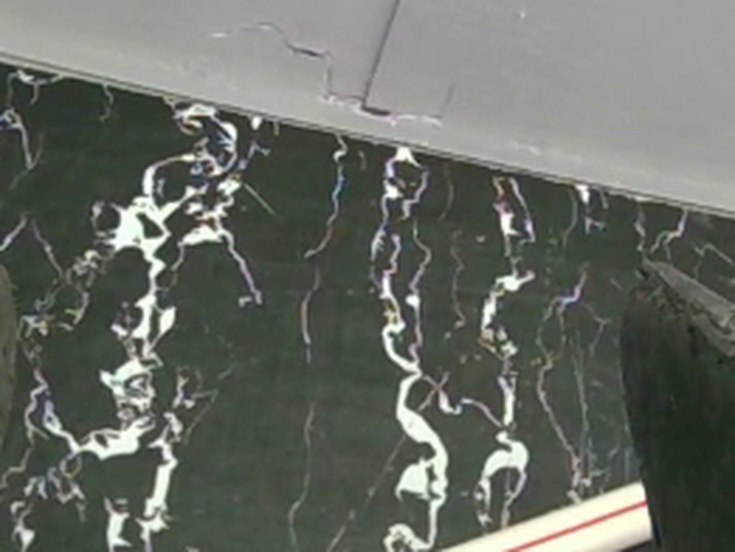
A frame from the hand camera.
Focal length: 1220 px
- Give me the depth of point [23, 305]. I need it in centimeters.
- 56.7 centimetres
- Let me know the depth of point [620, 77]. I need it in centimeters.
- 66.3 centimetres
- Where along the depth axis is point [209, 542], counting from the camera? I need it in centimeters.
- 52.7 centimetres
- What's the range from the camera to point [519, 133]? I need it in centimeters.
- 69.5 centimetres
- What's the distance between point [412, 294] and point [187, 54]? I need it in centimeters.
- 18.2 centimetres
